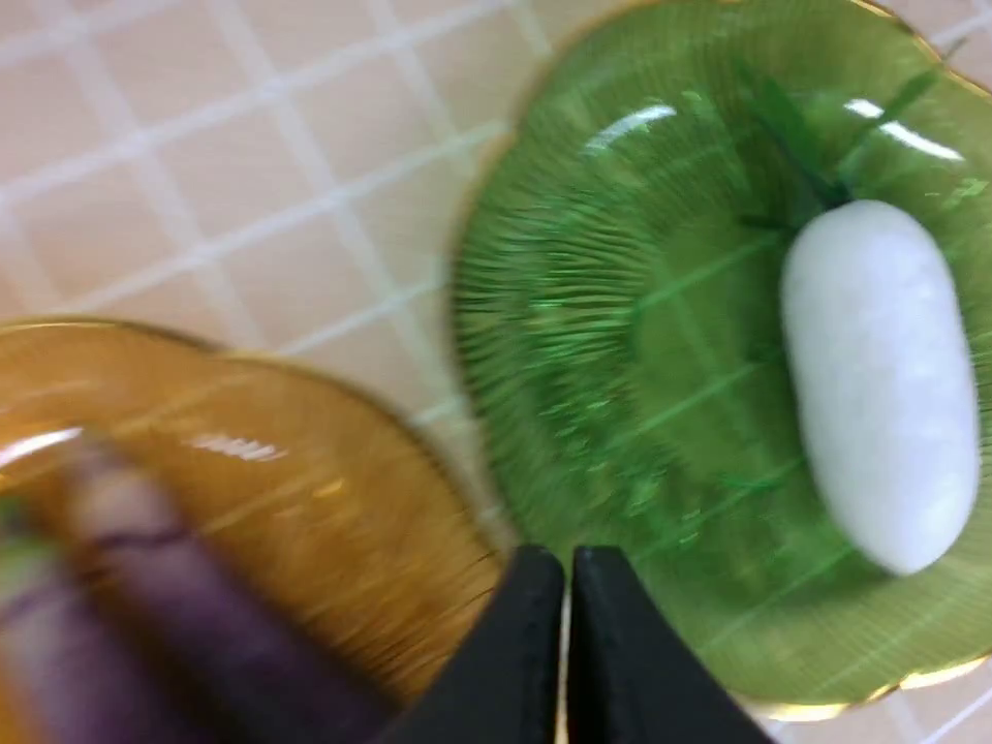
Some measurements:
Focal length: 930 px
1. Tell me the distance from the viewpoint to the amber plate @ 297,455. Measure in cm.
Approximately 26.4 cm.
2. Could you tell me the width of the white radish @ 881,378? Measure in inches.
Approximately 2.3 in.
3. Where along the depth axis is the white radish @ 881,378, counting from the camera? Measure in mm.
Approximately 283 mm.
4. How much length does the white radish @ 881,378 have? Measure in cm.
Approximately 11.8 cm.
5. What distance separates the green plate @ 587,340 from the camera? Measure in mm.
Approximately 302 mm.
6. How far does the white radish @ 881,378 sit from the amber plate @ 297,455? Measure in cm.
Approximately 17.4 cm.
